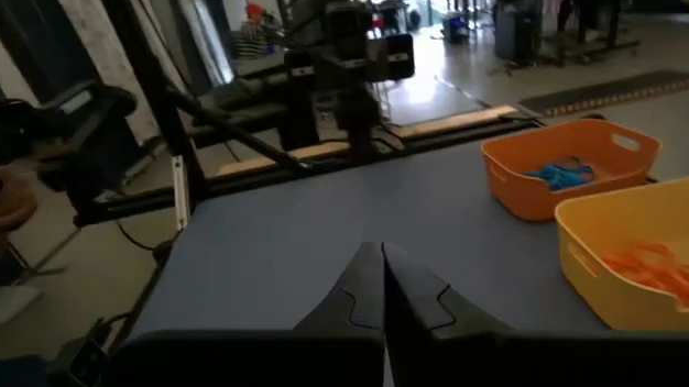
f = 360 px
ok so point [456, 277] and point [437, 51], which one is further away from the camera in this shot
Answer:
point [437, 51]
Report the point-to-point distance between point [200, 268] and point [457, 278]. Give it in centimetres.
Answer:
37.2
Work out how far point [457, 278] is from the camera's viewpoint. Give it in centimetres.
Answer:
42.4
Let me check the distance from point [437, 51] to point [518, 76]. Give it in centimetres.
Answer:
142.5
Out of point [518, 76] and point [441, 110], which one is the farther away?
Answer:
point [518, 76]
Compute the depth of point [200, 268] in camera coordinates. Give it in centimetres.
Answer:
54.3
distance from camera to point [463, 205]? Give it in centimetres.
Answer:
55.4
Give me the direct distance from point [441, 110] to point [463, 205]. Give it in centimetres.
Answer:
296.0
